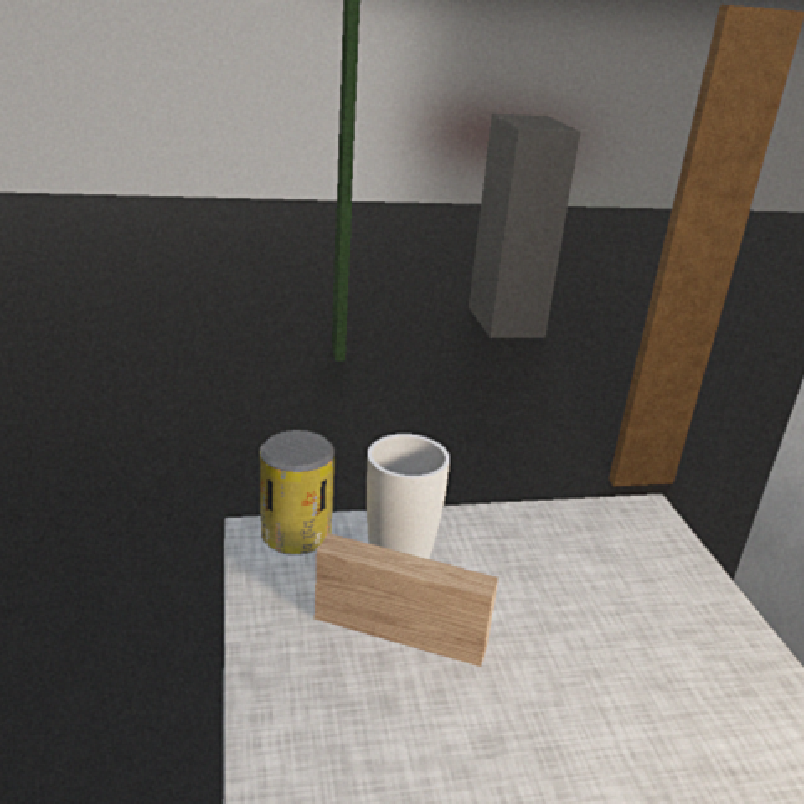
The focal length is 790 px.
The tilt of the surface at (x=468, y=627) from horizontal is 90 degrees.
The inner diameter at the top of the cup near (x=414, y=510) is 7.1 cm.
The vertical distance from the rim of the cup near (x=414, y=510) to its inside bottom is 12.1 cm.
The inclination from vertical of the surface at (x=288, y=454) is 90 degrees.
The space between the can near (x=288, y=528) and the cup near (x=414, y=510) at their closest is 3.7 cm.
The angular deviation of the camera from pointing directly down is 62 degrees.
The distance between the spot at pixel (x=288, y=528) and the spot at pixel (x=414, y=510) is 13.5 cm.
